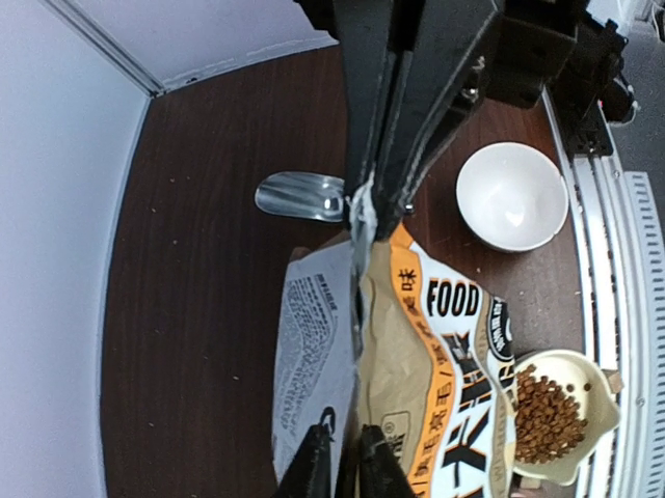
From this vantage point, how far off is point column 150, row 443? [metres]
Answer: ~0.426 metres
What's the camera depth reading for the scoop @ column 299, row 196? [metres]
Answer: ~0.382 metres
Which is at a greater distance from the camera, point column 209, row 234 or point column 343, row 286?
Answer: point column 209, row 234
